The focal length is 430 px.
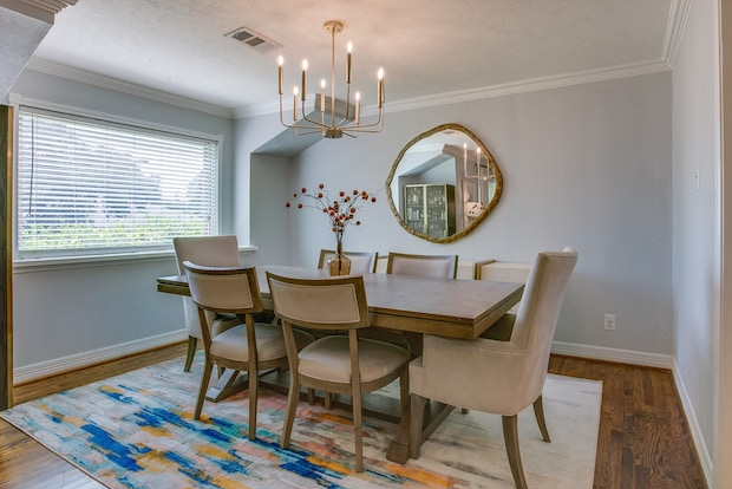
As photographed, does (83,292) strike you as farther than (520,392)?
Yes

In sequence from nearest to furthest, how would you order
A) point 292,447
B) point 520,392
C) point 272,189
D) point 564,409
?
point 520,392
point 292,447
point 564,409
point 272,189

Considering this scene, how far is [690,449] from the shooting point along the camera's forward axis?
6.80 feet

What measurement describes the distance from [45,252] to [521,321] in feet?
11.3

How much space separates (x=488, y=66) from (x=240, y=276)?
2.49 metres

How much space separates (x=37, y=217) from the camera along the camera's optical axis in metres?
3.19

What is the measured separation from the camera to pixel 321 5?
7.63 feet

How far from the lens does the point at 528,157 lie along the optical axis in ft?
12.1

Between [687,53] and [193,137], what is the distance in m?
4.11

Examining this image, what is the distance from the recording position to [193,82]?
12.2 ft

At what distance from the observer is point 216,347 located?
2388 mm

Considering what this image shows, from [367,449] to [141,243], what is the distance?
2.92 meters

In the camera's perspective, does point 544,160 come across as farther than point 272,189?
No

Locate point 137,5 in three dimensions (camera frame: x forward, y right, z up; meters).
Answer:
(2.37, -1.27, 1.33)

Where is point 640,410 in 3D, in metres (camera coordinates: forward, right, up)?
(2.52, 1.62, -0.98)

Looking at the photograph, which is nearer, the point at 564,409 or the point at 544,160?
the point at 564,409

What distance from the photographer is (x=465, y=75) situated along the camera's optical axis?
348 cm

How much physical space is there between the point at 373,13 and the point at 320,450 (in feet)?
7.74

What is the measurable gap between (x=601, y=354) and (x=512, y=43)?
8.18 ft

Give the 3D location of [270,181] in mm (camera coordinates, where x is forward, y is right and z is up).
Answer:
(4958, -1105, 736)

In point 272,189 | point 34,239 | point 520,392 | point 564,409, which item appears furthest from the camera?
point 272,189

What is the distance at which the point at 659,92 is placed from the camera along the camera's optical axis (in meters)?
3.19

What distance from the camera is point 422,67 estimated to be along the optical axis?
10.9ft
